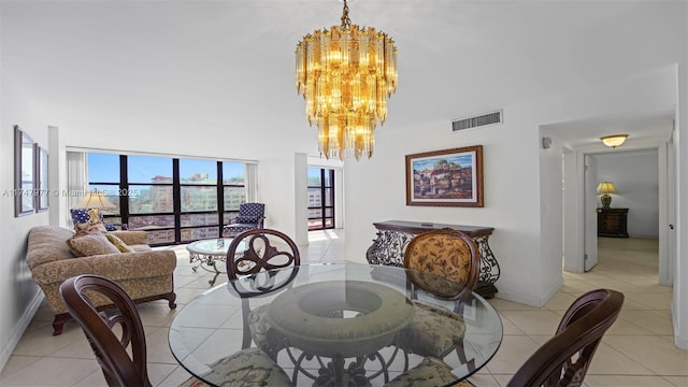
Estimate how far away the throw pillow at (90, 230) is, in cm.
348.0
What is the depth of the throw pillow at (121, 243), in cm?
339.3
